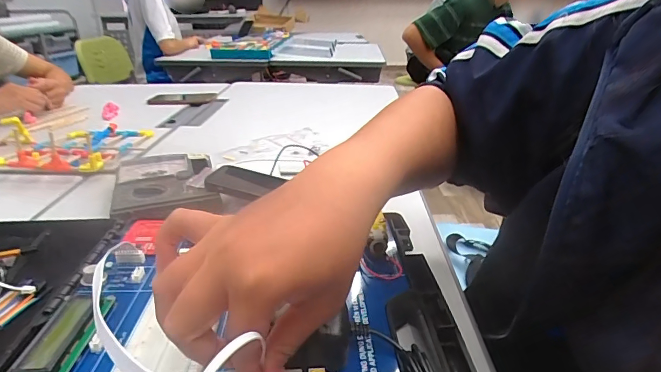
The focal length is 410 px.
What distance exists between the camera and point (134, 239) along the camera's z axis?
39.3 cm

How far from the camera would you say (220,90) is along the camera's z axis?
1.077m

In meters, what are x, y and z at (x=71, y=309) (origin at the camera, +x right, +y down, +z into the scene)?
(-0.184, 0.088, 0.292)

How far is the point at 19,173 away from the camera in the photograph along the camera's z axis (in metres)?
0.619

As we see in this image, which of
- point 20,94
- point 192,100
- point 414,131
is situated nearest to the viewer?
point 414,131

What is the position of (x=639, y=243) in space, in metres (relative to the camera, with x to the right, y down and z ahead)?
(0.151, 0.028, 0.201)

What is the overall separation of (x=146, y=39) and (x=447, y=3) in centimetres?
130.7

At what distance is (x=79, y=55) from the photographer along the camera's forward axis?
6.224 ft

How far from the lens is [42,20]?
2.200m

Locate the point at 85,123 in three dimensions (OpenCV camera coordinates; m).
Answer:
(-0.524, -0.133, 0.878)

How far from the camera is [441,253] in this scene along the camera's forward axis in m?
0.423

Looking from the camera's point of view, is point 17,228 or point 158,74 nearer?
point 17,228

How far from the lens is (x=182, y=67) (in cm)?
161.7

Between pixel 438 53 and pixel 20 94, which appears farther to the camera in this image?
pixel 438 53

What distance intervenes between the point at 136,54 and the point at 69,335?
1982 millimetres

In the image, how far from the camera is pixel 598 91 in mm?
227

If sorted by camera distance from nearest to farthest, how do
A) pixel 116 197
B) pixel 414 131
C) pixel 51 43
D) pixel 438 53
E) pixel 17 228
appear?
pixel 414 131
pixel 17 228
pixel 116 197
pixel 438 53
pixel 51 43

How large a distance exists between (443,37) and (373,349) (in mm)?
1396

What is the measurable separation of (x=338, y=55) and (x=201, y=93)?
685 millimetres

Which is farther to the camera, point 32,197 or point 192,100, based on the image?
point 192,100

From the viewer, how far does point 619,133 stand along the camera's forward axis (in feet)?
0.669

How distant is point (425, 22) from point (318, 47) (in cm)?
61.9

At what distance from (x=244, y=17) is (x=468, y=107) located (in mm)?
2464
